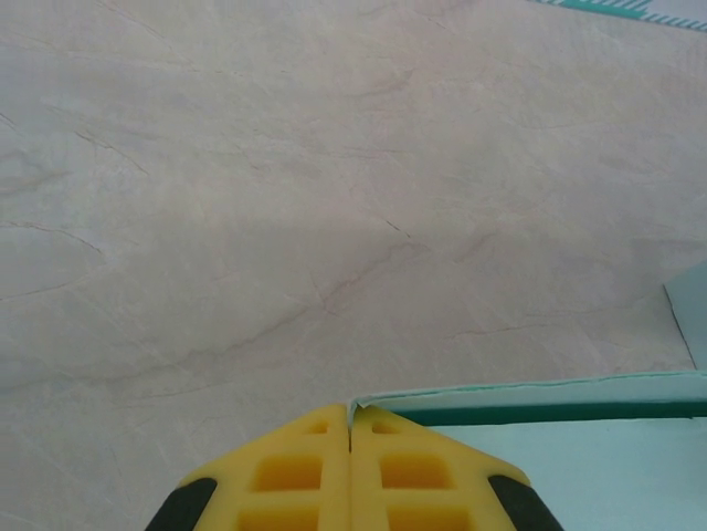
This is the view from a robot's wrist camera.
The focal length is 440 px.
### 0.17 m: is pixel column 341, row 429 farther than that from the camera? Return JSON.
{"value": false}

### Pixel column 570, row 166 is how far from pixel column 285, row 250? Use meters. Return JSON.
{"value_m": 0.219}

### is pixel column 380, row 44 more distant from the lens than pixel column 123, row 216
Return JSON.
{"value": true}

